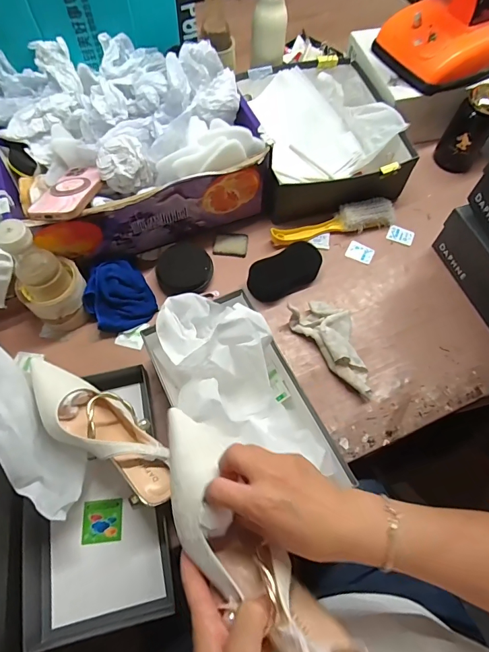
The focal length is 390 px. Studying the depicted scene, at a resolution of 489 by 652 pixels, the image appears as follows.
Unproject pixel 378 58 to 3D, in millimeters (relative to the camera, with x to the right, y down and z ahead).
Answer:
(257, -512, 743)

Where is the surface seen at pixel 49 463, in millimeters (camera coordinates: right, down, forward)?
(-232, 163, 462)

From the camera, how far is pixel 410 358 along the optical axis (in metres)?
0.60

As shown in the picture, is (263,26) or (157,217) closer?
(157,217)

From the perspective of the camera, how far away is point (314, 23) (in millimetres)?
1075

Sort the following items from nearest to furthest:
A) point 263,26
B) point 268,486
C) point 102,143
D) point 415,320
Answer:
point 268,486 → point 102,143 → point 415,320 → point 263,26

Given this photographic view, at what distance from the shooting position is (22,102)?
605mm

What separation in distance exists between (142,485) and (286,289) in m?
0.37

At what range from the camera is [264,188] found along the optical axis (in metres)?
0.67

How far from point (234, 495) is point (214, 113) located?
1.792 feet

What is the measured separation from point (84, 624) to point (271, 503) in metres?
0.33

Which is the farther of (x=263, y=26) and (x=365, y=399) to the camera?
(x=263, y=26)

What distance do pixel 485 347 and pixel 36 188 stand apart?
743mm

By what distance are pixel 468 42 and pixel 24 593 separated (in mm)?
1046

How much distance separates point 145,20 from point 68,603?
0.83 metres

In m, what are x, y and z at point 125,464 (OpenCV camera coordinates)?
(-0.144, 0.167, 0.470)

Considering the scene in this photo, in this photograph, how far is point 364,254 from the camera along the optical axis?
2.258 ft

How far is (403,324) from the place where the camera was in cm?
62.3

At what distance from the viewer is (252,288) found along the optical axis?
647 mm

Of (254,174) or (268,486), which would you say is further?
(254,174)

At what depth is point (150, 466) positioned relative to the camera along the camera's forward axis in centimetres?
47.1

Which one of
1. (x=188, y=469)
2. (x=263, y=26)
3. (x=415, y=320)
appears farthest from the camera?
(x=263, y=26)

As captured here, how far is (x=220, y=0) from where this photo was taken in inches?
29.53
